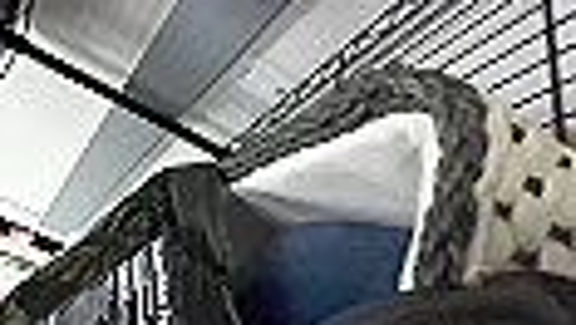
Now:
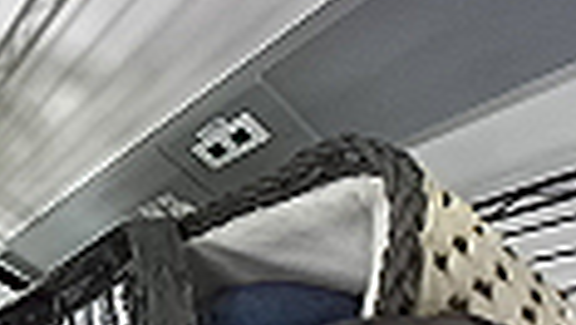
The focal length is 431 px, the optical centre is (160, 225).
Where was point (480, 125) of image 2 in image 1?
out of view
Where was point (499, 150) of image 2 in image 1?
out of view
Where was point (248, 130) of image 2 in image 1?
out of view
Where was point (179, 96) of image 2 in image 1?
out of view
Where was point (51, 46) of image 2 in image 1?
out of view
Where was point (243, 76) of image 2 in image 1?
out of view
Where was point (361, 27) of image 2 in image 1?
out of view
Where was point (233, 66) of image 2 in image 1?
out of view
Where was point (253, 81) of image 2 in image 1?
out of view
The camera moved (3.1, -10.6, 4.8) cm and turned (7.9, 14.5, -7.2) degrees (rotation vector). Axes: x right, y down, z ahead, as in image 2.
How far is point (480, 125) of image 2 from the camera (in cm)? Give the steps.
Match in image 1: out of view, so can't triangulate
Depth: about 37.8 cm
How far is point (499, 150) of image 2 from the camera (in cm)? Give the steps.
Match in image 1: out of view, so can't triangulate
Depth: about 38.9 cm
